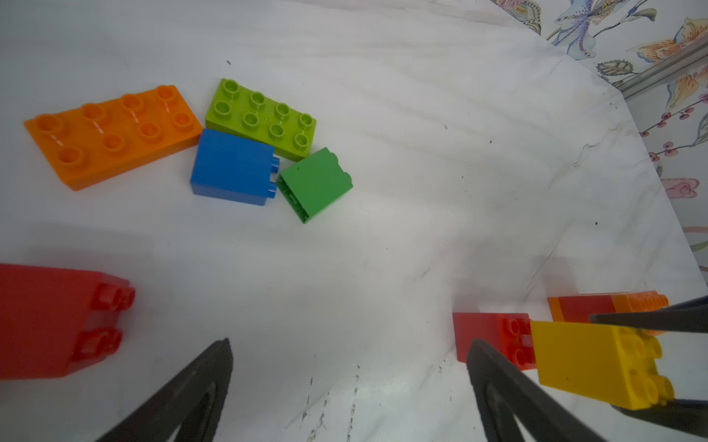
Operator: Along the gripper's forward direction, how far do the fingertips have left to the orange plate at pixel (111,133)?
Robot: The orange plate at pixel (111,133) is 59 mm ahead.
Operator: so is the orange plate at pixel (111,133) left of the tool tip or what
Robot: yep
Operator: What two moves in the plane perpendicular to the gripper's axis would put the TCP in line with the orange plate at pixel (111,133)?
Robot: In the gripper's frame, pointing the fingers straight at the orange plate at pixel (111,133) calls for a shift of 113 mm to the left and 67 mm up.
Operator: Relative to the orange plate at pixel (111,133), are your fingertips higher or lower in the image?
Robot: The fingertips are lower in the image.
